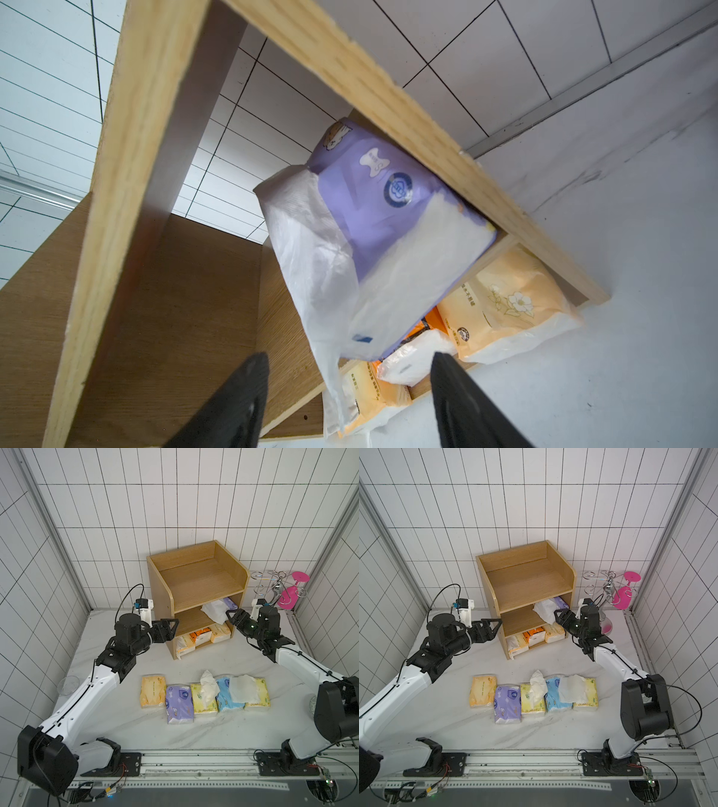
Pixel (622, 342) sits 19.7 cm from the camera.
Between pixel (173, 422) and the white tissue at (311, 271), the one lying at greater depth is pixel (173, 422).
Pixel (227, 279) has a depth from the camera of 35.7 cm.
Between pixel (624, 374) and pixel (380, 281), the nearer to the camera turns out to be pixel (380, 281).
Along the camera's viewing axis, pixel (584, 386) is 20.5 cm out.
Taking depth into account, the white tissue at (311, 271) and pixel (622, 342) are 25.4 cm apart.
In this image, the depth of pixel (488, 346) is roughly 21.0 cm.
